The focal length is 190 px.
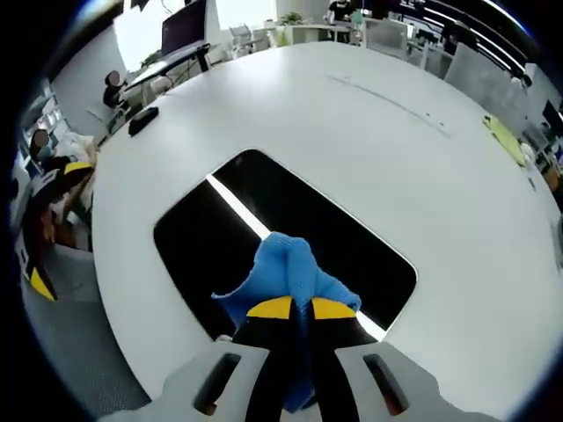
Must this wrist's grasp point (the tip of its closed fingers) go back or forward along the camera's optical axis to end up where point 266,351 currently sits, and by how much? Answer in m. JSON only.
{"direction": "back", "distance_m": 0.072}

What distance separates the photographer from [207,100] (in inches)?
12.33

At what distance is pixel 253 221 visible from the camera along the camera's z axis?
0.162 meters

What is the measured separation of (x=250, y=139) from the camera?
0.226 meters

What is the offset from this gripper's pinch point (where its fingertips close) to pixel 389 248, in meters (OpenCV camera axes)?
(0.071, -0.027, 0.014)

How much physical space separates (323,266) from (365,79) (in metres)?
0.434

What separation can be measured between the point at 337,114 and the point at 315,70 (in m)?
0.235

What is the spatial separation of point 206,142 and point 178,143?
2.49 inches

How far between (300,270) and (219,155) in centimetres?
18.0

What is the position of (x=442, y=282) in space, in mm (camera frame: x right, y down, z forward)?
(143, 65, 125)

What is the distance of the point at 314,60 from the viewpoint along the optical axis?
1.368 feet

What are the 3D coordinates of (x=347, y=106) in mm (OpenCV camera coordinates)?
(88, -176, 258)

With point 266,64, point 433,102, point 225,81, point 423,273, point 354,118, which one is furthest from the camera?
point 266,64

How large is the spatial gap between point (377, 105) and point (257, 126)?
0.213 m

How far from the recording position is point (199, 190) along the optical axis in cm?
18.5

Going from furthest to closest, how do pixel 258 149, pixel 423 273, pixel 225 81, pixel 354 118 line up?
pixel 225 81 → pixel 354 118 → pixel 258 149 → pixel 423 273

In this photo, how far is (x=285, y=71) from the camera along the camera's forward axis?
14.20 inches

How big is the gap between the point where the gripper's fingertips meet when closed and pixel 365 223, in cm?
7.9

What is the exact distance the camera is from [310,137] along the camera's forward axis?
0.220 meters

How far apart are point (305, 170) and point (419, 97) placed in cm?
38.8

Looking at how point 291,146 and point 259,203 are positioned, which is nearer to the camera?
point 259,203

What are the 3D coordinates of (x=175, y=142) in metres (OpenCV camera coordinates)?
(-0.195, -0.119, 0.246)

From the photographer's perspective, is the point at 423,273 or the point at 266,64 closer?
the point at 423,273

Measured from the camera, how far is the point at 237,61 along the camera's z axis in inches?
19.25

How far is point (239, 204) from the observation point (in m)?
0.172

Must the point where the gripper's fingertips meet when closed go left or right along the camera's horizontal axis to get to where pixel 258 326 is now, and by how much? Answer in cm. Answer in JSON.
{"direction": "left", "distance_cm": 2.7}

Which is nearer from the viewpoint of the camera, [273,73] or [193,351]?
[193,351]
